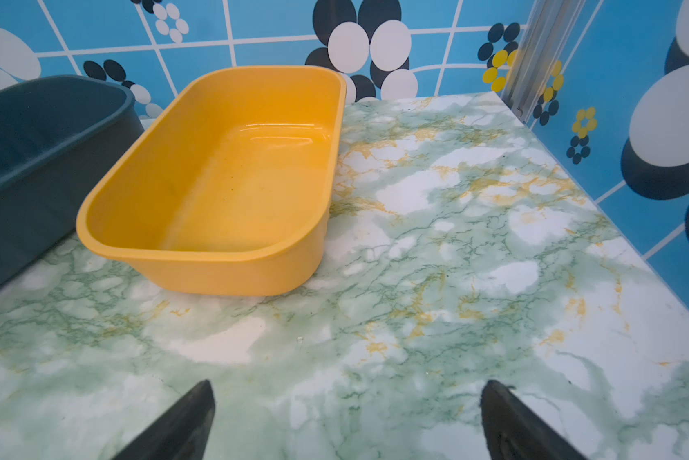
[request] Is the gripper going to be short of the yellow tub seen at (230, 182) even after moving 5 inches in the direction it points? Return a boolean.
[reply] true
[request] Compared with the jaws, is the yellow tub seen at (230, 182) on the left or the right?
[reply] left
